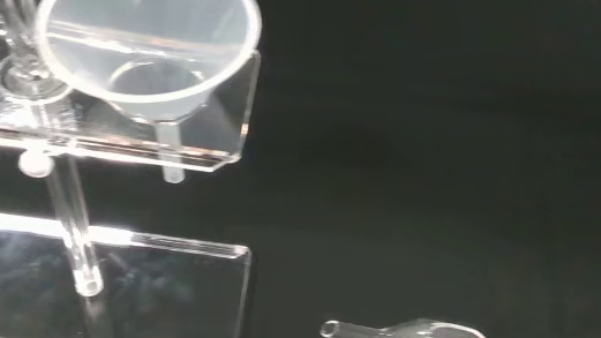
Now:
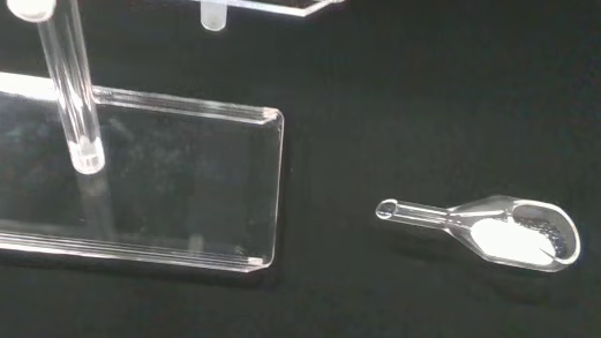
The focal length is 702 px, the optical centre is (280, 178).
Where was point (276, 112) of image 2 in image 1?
[245, 249]
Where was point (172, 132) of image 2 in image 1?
[160, 263]
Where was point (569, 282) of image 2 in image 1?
out of view
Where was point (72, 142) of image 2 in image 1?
[76, 271]
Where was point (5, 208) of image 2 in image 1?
[20, 323]
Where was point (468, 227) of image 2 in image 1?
out of view
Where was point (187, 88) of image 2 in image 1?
[176, 229]
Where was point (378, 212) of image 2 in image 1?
[322, 331]
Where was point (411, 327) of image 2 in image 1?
out of view
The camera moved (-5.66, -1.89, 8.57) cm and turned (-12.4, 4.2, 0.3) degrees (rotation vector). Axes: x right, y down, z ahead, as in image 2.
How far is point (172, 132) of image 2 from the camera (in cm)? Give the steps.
Same point in image 1: (160, 263)
Lens distortion: small
With the camera's turn undone = (160, 263) rotated by (12.4, -4.2, -0.3) degrees = (107, 111)
Parallax in x = 107 - 172 = -65 px
Pixels from centre = 107 - 280 = -173 px
Depth = (focal length · move right - pixels from centre · move ahead) / parallax = (702 · (-5.66) - (-173) · 8.57) / (-65) = (-3973.32 - (-1482.61)) / (-65) = -2490.71 / (-65) = 38.3 cm
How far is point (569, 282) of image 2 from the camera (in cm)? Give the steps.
Same point in image 1: out of view, so can't triangulate
Depth ≈ 37.5 cm
